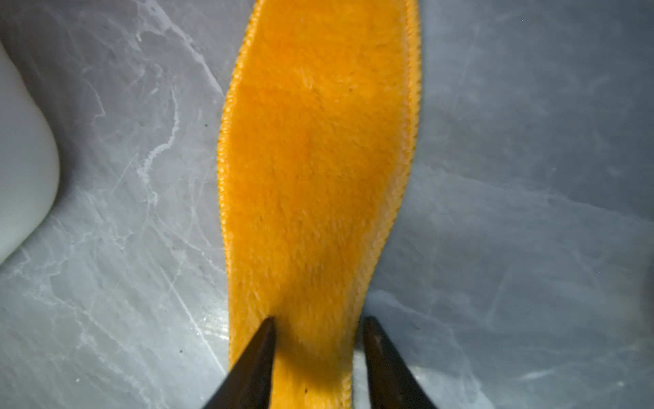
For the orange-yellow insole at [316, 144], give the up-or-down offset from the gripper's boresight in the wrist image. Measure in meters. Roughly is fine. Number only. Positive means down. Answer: -0.07
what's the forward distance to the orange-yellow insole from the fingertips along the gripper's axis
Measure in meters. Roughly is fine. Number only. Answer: 0.03
